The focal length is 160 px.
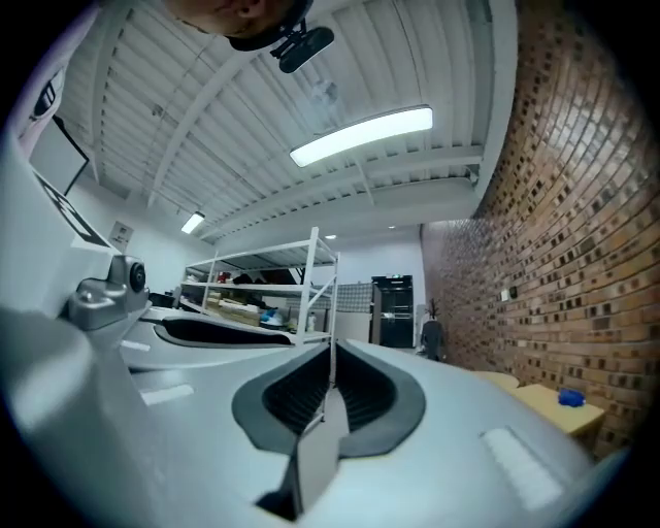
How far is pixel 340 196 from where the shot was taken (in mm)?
2270

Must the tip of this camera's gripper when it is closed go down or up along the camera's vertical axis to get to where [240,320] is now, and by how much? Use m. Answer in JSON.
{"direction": "down", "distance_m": 0.561}

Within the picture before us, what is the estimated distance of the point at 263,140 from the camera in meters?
1.400

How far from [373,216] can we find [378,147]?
86.1 cm

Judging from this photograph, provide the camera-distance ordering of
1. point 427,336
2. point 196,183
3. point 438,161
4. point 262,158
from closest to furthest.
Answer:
1. point 438,161
2. point 262,158
3. point 196,183
4. point 427,336

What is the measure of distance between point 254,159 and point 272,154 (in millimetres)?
282

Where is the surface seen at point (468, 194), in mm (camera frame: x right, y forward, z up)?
(1721, 1476, 885)

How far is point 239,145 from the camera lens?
1.432 m

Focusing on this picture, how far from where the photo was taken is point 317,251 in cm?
162.7

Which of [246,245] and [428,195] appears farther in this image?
[246,245]

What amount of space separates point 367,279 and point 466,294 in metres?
4.424

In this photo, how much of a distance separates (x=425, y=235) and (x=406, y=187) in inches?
139.55

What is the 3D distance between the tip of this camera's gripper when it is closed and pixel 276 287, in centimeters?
142.6

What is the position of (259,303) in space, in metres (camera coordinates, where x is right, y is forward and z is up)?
(-0.874, 1.735, -0.471)

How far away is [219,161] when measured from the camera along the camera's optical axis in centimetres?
160.4

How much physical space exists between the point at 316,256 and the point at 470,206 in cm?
208.2

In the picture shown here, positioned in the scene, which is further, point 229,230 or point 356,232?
point 229,230

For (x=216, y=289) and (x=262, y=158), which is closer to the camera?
(x=262, y=158)

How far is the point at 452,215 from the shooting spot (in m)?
1.755

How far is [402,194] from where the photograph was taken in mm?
1867

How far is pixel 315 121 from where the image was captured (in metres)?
1.208

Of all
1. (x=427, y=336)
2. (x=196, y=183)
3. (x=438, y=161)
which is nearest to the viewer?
(x=438, y=161)

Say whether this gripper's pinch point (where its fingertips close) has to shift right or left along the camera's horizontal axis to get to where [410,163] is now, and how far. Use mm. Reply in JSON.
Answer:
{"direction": "right", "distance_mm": 866}

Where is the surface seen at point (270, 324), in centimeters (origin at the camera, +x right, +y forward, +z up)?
(-58.5, 137.0, -57.1)

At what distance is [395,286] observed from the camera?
613.5 centimetres

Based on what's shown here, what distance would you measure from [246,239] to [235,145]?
2.100m

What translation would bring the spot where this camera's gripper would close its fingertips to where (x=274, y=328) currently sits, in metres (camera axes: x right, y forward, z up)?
(-0.535, 1.253, -0.553)
